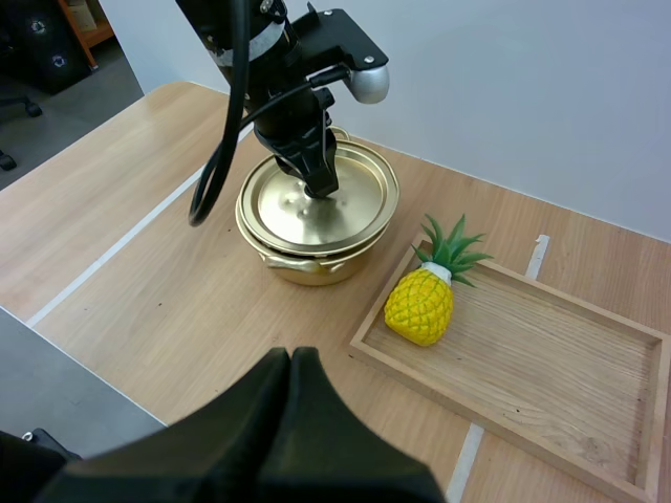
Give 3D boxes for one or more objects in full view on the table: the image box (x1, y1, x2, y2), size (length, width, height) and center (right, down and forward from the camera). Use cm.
- gold pot: [236, 211, 387, 286], [14.0, 6.1, 9.3], [-1.6, 1.6, 41.0] cm

